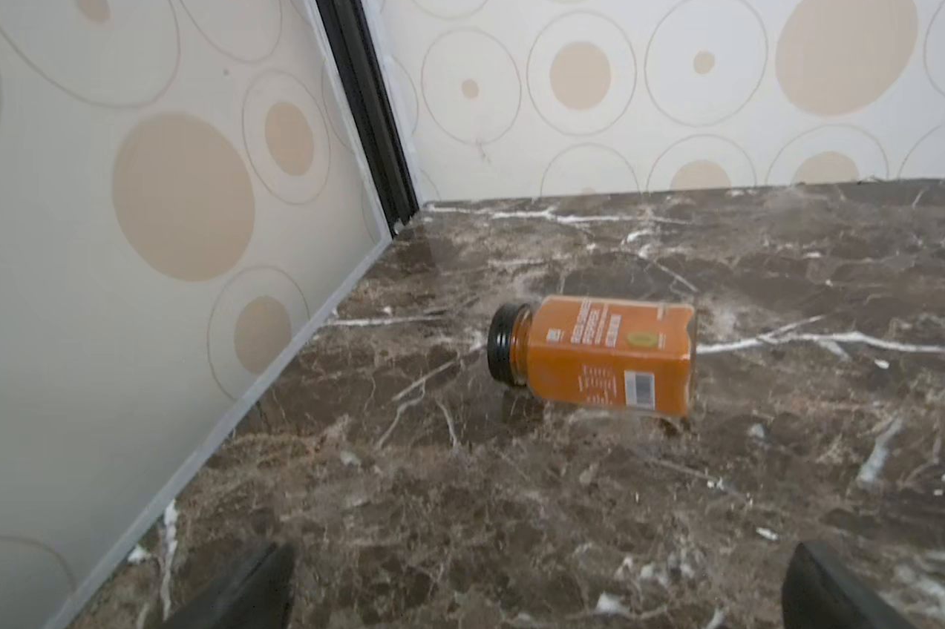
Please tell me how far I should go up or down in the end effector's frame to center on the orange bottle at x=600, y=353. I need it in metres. 0.049 m down
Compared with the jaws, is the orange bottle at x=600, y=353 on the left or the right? Right
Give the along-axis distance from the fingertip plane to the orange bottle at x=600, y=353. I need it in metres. 0.142 m
